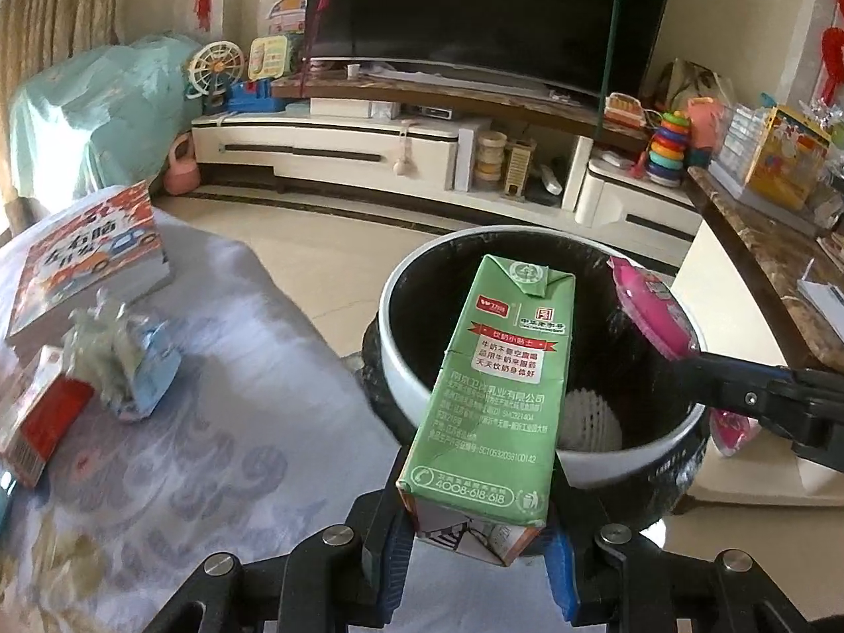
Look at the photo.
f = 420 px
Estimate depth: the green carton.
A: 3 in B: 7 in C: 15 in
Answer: A
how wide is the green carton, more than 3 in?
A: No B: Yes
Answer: A
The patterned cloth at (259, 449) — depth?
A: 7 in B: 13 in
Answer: A
